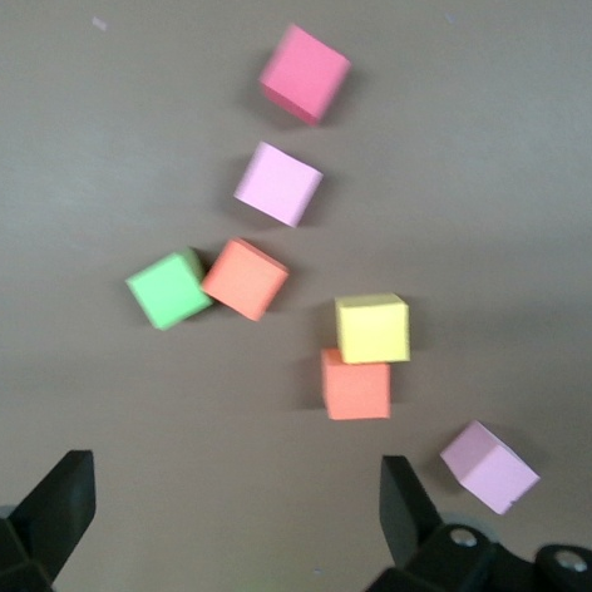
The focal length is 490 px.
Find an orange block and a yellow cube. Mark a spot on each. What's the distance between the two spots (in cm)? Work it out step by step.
Orange block: at (246, 277), depth: about 48.7 cm
Yellow cube: at (371, 321), depth: about 48.8 cm
Offset in the image plane: about 13.3 cm
Depth offset = 48.8 - 48.7 = 0.1 cm
Total distance = sqrt(offset in the image plane^2 + depth offset^2) = sqrt(13.3^2 + 0.1^2) = 13.3 cm
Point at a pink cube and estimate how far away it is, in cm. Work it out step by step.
Position in the image: (305, 72)
Edges: (272, 57), (334, 93)
Span in the image = sqrt((334 - 272)^2 + (93 - 57)^2) = 72 px
Actual span: about 6.6 cm
Depth = focal length * actual span / span in the image = 490 * 6.6 / 72 = 44.9 cm
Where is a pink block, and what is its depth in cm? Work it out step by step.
Position in the image: (488, 469)
Edges: (467, 488), (508, 447)
Span in the image = sqrt((508 - 467)^2 + (488 - 447)^2) = 58 px
Actual span: about 6.1 cm
Depth = focal length * actual span / span in the image = 490 * 6.1 / 58 = 51.5 cm
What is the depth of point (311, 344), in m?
0.559
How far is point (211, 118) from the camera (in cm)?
51.7
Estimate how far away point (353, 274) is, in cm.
54.3
